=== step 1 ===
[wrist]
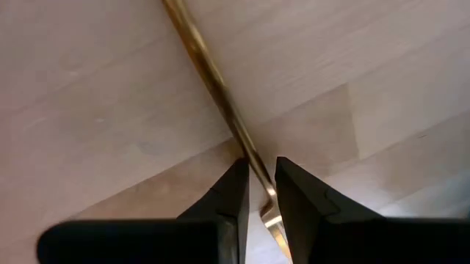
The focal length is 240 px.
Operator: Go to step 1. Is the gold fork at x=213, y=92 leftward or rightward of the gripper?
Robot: left
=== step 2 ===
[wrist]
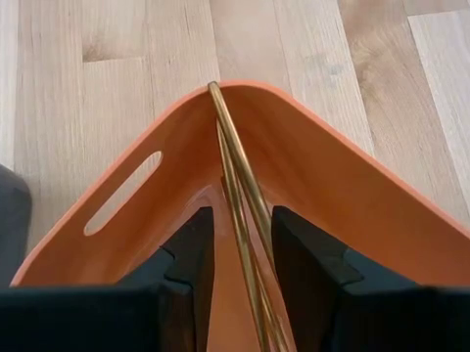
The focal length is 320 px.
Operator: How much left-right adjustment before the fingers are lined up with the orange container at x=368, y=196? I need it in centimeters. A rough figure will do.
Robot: 6 cm right
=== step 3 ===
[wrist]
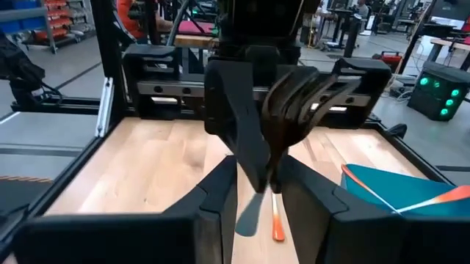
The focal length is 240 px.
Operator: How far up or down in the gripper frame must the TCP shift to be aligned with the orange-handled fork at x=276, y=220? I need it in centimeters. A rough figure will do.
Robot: 21 cm down
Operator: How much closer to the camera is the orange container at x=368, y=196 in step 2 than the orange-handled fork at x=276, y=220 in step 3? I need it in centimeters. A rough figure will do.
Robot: 25 cm
